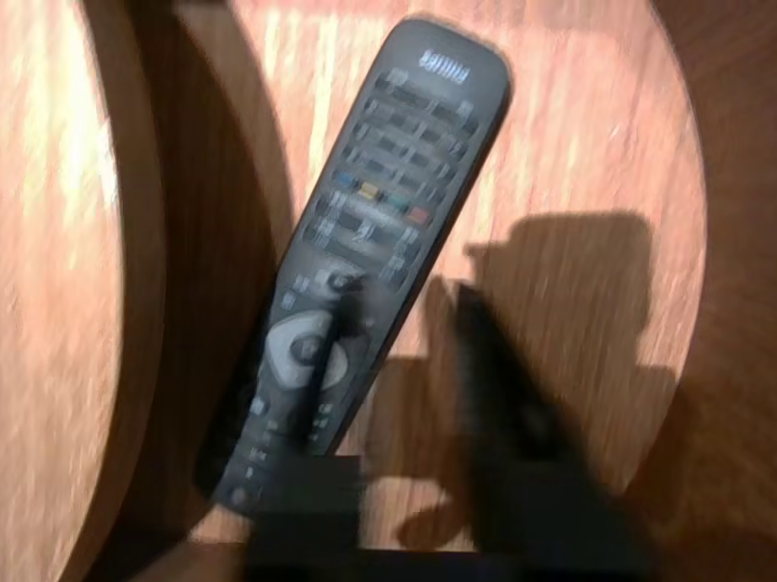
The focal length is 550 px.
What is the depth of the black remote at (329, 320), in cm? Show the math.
Real span ≈ 18.8 cm
Opposite edges: (239, 512), (464, 36)
Apparent span = √((464 − 239)² + (512 − 36)²) = 526 px
Depth = focal length × real span / apparent span = 550 × 18.8 / 526 = 19.7 cm
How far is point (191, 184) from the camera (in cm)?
21.7
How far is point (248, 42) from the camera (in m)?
0.20
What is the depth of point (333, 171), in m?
0.19
